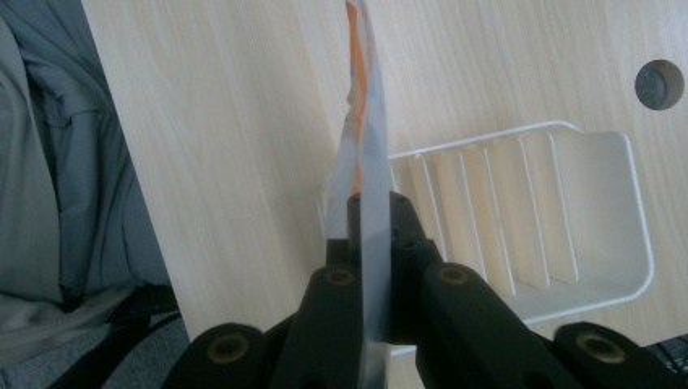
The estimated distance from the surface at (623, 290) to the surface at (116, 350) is 24 inches.
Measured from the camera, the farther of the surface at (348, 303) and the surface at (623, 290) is the surface at (623, 290).
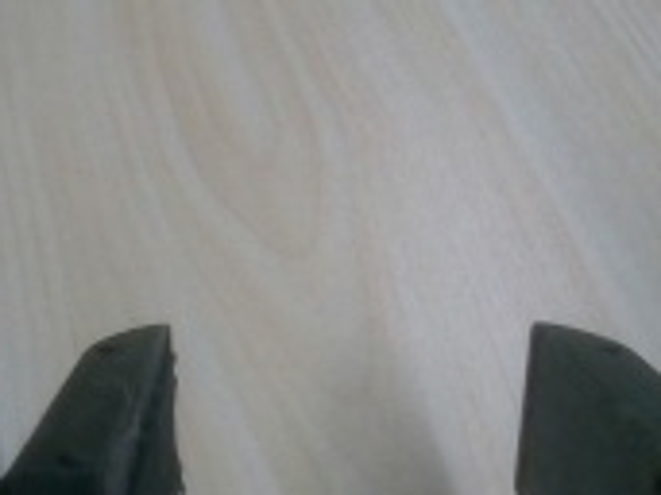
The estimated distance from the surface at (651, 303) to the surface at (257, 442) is 3 inches.
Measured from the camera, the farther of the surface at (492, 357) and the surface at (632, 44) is the surface at (632, 44).
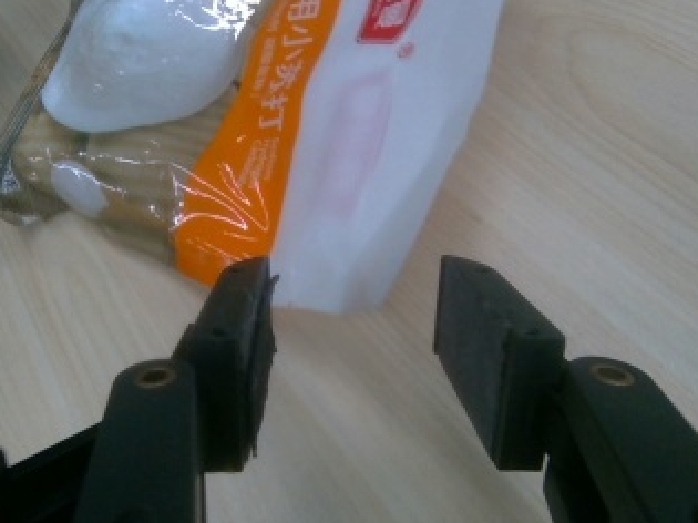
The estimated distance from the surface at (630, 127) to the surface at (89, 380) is 8 inches.
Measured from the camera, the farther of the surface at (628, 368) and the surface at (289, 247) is the surface at (289, 247).
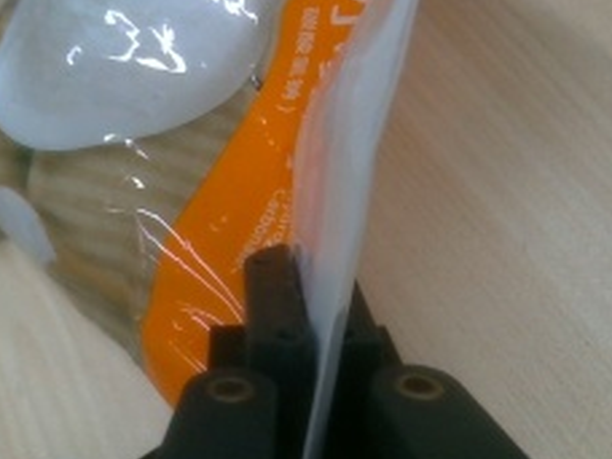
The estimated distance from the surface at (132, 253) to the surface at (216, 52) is 2 inches.
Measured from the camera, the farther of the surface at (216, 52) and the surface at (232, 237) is the surface at (216, 52).
